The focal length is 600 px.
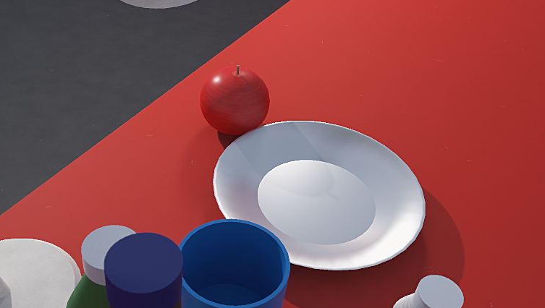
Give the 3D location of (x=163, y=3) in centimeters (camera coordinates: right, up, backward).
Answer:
(-7.2, 9.9, -39.9)

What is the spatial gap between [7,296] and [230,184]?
218mm

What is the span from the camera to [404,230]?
0.560 metres

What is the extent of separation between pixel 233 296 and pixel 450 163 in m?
0.311

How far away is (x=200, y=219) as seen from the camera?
1.855 feet

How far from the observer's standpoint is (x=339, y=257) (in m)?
0.531

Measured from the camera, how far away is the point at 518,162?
0.690m

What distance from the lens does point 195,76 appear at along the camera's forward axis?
2.450ft

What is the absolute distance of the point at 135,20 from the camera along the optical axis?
2210 mm

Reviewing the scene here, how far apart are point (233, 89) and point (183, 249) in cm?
23.0

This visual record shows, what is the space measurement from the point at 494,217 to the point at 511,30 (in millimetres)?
449

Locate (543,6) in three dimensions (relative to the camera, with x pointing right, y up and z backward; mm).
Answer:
(468, 255, -1036)

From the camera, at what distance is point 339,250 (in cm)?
54.5

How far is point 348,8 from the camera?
940mm

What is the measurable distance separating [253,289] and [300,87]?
1.061ft

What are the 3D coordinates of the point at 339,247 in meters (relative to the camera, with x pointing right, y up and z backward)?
(0.062, -0.086, -0.550)

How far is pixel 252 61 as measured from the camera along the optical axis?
2.585 feet
